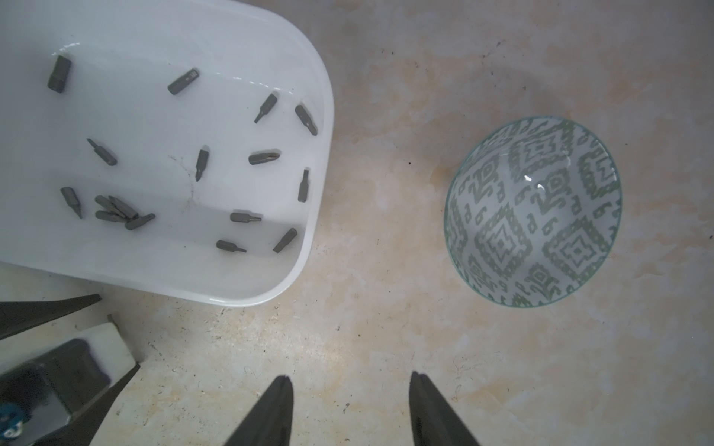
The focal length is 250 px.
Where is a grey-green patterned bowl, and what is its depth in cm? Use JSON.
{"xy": [534, 208], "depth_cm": 20.8}
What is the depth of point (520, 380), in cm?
24.7
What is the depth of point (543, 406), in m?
0.251
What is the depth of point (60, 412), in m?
0.126
